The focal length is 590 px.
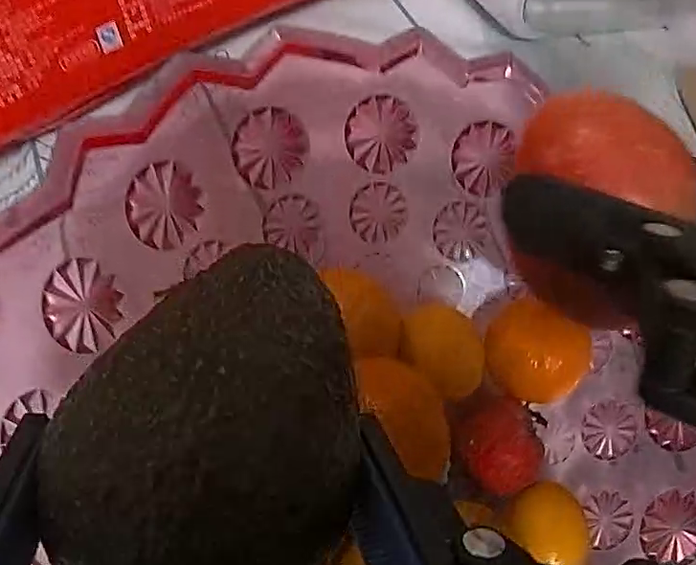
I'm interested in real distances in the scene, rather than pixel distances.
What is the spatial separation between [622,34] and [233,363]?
391mm

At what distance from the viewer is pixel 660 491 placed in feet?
0.611

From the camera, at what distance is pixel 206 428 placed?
0.271 feet

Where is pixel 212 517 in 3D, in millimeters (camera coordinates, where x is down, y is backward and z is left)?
(34, -79, 18)

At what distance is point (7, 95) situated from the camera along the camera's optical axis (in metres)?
0.187

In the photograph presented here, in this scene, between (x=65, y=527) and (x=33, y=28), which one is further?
(x=33, y=28)

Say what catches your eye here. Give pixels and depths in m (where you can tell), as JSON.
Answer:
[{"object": "dark avocado", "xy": [203, 451], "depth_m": 0.081}, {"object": "apple", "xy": [606, 165], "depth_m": 0.138}, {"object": "small red fruit", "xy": [499, 448], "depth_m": 0.186}, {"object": "pink glass fruit bowl", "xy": [291, 165]}]

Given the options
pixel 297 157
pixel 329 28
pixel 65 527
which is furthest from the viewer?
pixel 329 28

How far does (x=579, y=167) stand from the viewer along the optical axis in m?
0.139

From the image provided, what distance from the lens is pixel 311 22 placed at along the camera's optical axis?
292 millimetres

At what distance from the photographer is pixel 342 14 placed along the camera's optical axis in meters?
0.300

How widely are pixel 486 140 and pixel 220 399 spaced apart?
16.8 centimetres

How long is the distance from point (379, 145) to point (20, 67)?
0.138 metres

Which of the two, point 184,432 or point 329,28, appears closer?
point 184,432

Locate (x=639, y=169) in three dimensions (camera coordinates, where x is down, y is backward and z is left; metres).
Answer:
(-0.027, -0.137, -0.077)

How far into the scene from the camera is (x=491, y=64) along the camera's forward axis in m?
0.207

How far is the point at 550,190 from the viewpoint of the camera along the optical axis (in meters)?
0.131

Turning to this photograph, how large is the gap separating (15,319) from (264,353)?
0.091 meters
